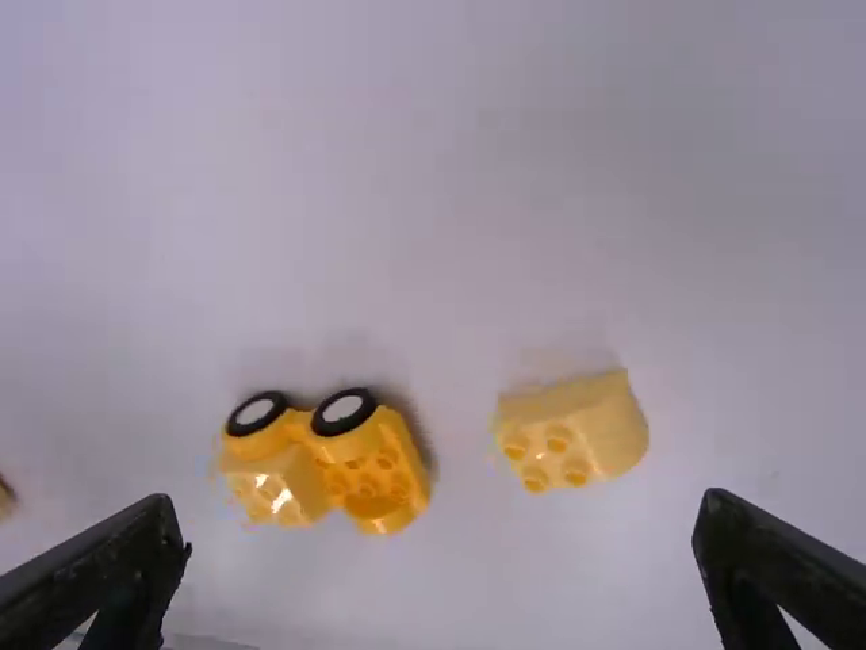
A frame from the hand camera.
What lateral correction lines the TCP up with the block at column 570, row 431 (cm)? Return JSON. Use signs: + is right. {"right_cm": 4.4}
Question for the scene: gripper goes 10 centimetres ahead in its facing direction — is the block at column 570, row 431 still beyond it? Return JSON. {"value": false}
